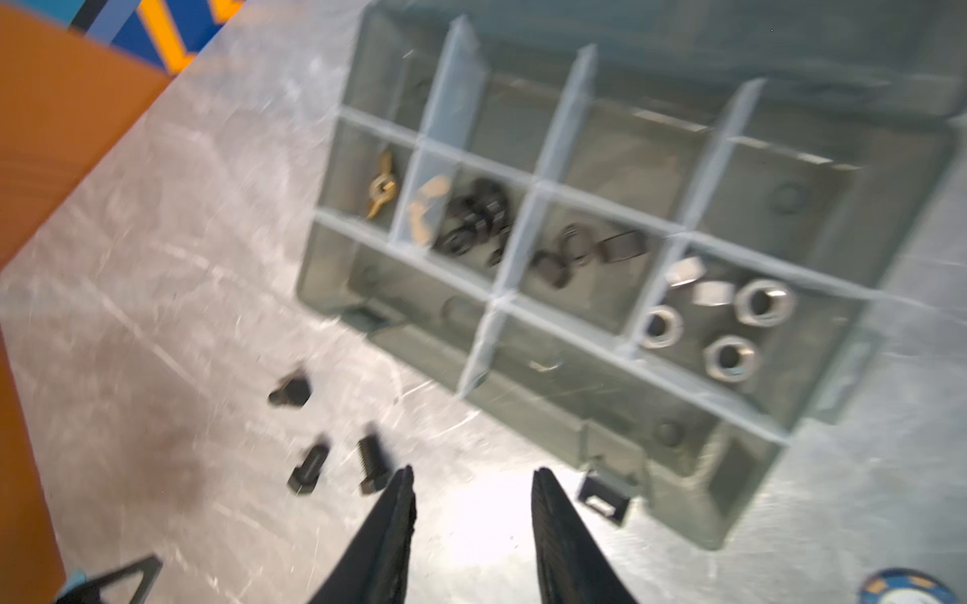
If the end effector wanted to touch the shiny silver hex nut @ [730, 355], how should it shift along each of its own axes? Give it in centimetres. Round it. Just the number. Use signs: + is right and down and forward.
[15, 3, 10]
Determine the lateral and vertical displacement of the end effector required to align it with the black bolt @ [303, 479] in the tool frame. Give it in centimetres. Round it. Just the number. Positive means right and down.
[-15, 19]
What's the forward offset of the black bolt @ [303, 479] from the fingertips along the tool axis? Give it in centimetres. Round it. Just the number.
14
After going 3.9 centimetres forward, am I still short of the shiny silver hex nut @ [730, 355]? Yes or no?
Yes
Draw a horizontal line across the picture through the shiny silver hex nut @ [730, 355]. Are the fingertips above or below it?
Below
